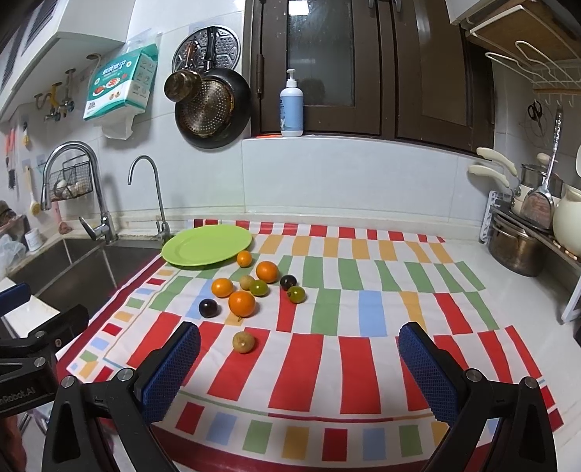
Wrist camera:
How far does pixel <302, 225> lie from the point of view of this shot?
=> 25.1 inches.
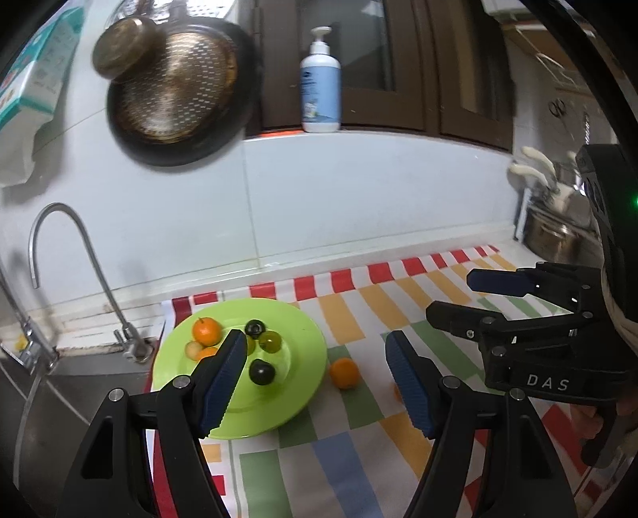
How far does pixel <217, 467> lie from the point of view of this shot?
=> 6.3 inches.
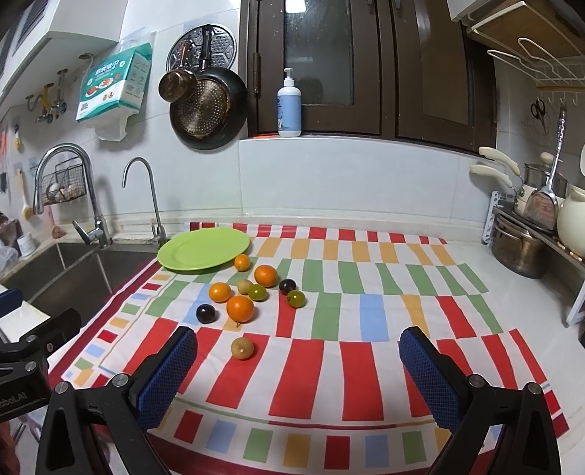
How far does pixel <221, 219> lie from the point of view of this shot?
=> 25.9 inches.
